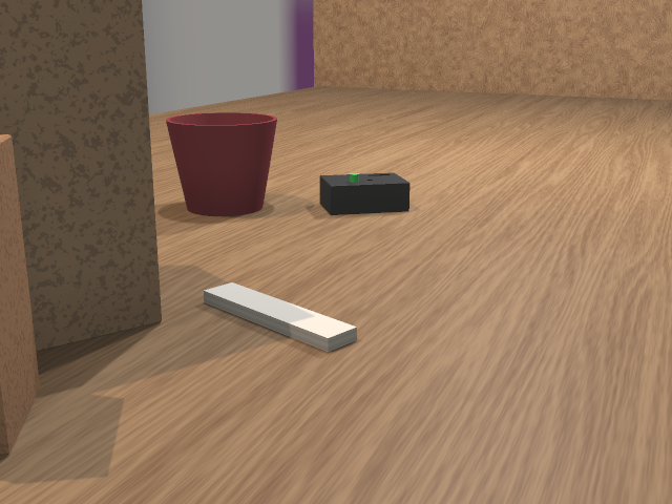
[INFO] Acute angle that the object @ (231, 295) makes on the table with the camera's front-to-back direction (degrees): 46°
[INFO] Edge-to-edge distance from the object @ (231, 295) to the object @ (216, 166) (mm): 168 mm
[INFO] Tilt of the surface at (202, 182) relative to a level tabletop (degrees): 79°
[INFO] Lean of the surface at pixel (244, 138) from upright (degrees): 10°
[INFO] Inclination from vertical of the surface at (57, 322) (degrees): 0°
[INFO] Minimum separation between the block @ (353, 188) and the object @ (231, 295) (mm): 182 mm
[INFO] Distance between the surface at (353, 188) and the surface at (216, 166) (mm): 101 mm
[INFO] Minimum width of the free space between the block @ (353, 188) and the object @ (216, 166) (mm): 40 mm
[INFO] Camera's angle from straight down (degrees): 74°
